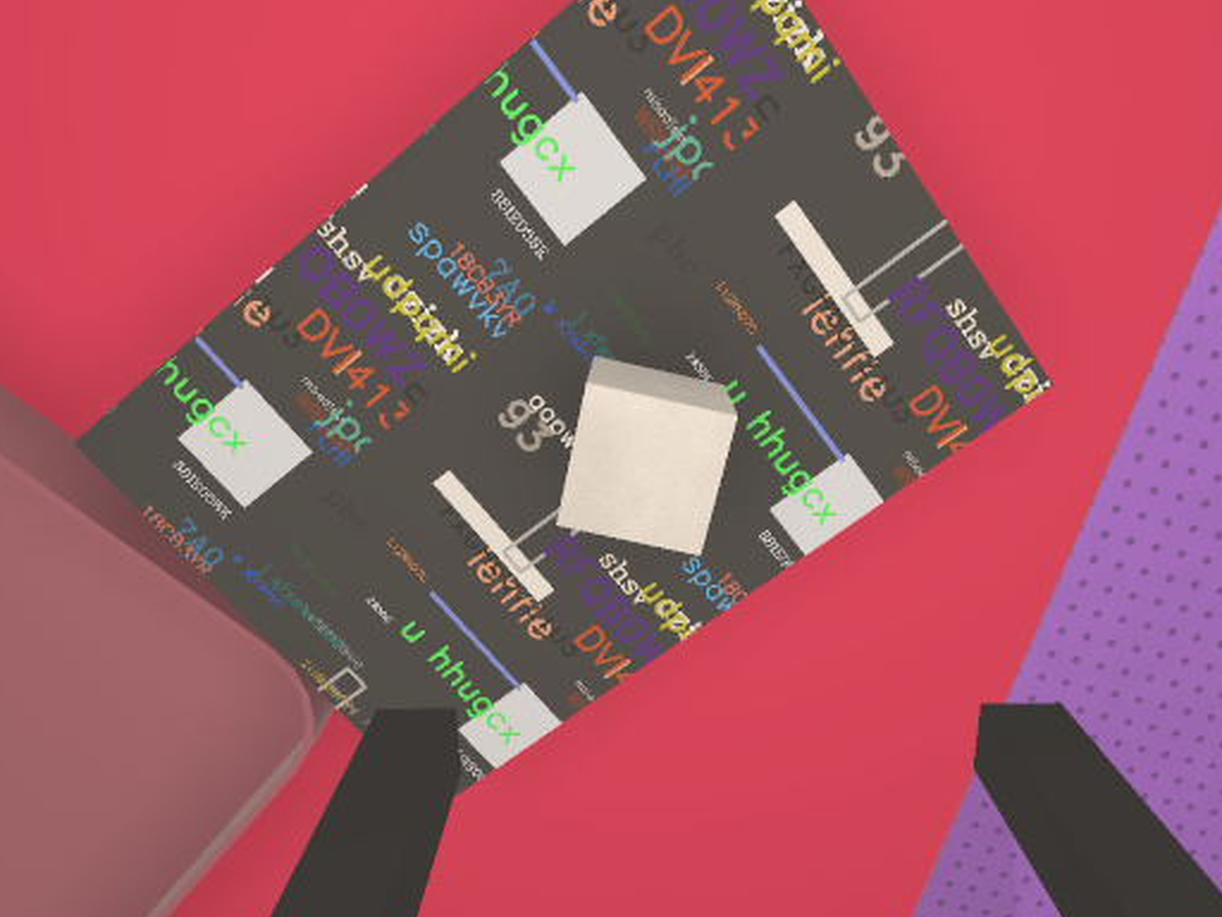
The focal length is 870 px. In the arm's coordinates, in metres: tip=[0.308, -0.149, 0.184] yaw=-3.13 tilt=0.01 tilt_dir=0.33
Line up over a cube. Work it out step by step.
Cube: at (647, 457)
Where the gripper would land: (680, 479)
Offset right in the picture ≈ -0.008 m
Offset up in the picture ≈ 0.005 m
Picture right, in the arm's axes = (cos(yaw), sin(yaw)) = (cos(-3.13), sin(-3.13)) = (-1.000, -0.012)
Picture up, in the arm's axes = (-sin(yaw), cos(yaw)) = (0.012, -1.000)
Move = offset right × picture right + offset up × picture up = -0.008 × (-1.000, -0.012) + 0.005 × (0.012, -1.000) = (0.008, -0.005) m
Goal = tip + move = (0.308, -0.149) + (0.008, -0.005) = (0.316, -0.154) m
Length of the move = √(0.008² + (-0.005)²) = 0.009 m
Lined up already (within 0.02 m)? 0.009 < 0.02, so yes
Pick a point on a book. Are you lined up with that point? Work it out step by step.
Book: at (485, 323)
Where the gripper would land: (680, 479)
Offset right in the picture ≈ -0.055 m
Offset up in the picture ≈ 0.035 m
Picture right, in the arm's axes = (cos(yaw), sin(yaw)) = (cos(-3.13), sin(-3.13)) = (-1.000, -0.012)
Picture up, in the arm's axes = (-sin(yaw), cos(yaw)) = (0.012, -1.000)
Move = offset right × picture right + offset up × picture up = -0.055 × (-1.000, -0.012) + 0.035 × (0.012, -1.000) = (0.055, -0.034) m
Goal = tip + move = (0.308, -0.149) + (0.055, -0.034) = (0.363, -0.183) m
Length of the move = √(0.055² + (-0.034)²) = 0.065 m
Lined up (within 0.02 m)? 0.065 ≥ 0.02, so no
